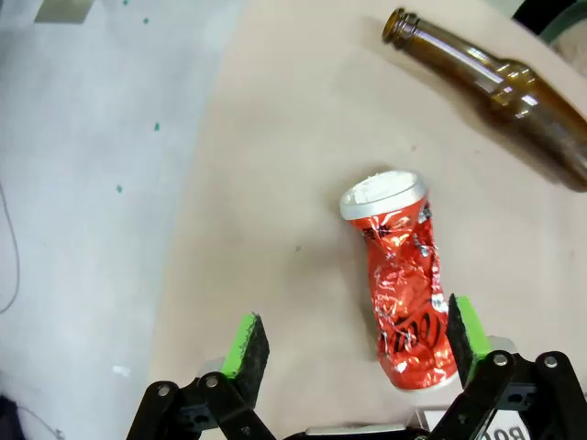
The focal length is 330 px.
The table at (274, 182) is how far from the camera? Reply in plain English.
Answer: Roughly 19.1 centimetres.
what depth is the surface at (121, 103) at
Reply in plain English.
Answer: Maybe 95.5 centimetres.
Could you estimate how far the surface at (337, 332) is from the camera? Reply in plain English.
Answer: It's 20.8 centimetres away.
Next, the distance between the surface at (144, 332) and the table at (274, 182). Reply in plain English.
Answer: Around 109.7 centimetres.
